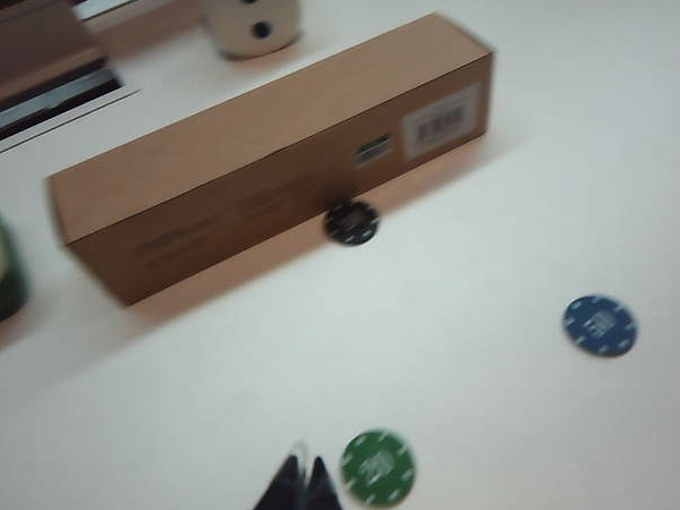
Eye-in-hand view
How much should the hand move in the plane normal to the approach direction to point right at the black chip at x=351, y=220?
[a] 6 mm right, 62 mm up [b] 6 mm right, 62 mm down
b
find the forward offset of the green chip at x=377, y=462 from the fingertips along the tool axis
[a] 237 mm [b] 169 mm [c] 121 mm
c
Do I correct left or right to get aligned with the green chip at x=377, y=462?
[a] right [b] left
a
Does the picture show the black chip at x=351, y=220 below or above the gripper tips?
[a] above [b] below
a
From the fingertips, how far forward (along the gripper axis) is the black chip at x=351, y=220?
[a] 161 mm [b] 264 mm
b
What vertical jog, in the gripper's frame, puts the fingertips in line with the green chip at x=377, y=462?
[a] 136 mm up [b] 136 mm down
b
